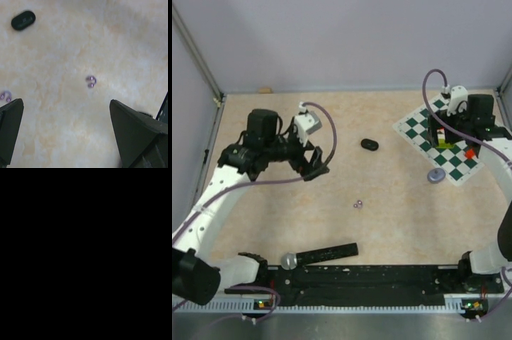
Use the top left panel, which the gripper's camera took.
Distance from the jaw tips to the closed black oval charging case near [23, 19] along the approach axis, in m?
0.287 m
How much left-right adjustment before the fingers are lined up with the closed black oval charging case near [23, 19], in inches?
4.2 in to the left
